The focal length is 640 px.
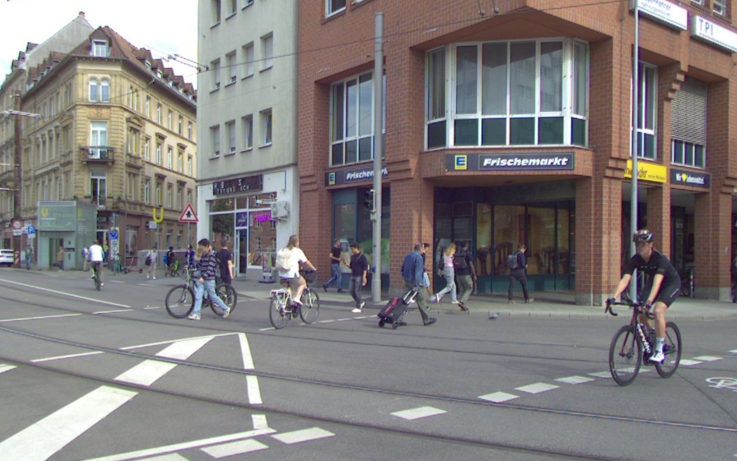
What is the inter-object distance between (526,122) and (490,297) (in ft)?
16.5

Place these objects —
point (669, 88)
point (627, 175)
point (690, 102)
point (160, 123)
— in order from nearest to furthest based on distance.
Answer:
point (627, 175) → point (669, 88) → point (690, 102) → point (160, 123)

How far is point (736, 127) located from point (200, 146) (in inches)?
832

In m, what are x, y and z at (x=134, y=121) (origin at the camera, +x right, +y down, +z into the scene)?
(-18.65, -8.38, 48.58)

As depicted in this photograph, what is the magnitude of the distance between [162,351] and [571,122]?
46.3 feet

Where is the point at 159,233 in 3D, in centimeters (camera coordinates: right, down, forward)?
(-1891, 22, 5552)

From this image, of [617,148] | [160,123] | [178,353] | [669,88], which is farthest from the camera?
[160,123]

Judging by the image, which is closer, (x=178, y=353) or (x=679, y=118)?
(x=178, y=353)

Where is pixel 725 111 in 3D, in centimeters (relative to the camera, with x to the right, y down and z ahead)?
(1219, -397, 2439)

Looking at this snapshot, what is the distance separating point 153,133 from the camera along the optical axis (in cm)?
5332

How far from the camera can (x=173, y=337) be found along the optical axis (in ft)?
33.6

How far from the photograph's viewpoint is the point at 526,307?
17.3m

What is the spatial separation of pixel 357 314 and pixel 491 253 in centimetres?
866

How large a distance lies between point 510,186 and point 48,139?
4460 centimetres

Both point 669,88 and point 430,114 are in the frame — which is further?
point 669,88

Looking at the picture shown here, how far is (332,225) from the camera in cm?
2327

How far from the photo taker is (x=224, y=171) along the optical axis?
2784 cm

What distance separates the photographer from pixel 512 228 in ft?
76.6

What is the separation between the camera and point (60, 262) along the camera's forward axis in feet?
126

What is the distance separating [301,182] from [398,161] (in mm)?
5582

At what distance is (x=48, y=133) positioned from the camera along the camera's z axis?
2022 inches

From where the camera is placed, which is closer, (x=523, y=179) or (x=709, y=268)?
(x=523, y=179)

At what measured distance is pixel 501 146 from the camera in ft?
61.9
